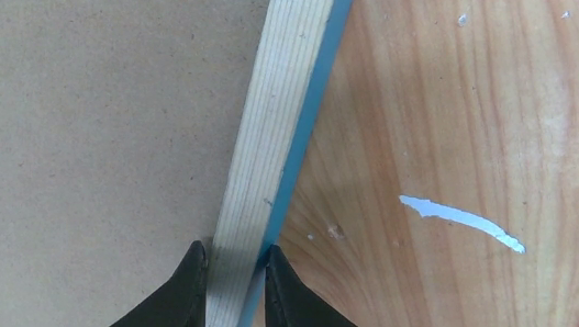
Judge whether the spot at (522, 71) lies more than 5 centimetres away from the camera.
yes
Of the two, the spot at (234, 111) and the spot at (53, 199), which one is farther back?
I think the spot at (53, 199).
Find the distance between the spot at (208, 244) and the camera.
Depth: 15.4 centimetres.
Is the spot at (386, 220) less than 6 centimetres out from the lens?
no
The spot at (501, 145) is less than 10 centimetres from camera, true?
no
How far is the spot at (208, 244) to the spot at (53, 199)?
Roughly 6.7 centimetres in a straight line.
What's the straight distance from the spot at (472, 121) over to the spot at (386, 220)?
Best guess: 3.5 centimetres.
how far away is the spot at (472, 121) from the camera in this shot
Its depth is about 12.3 centimetres.
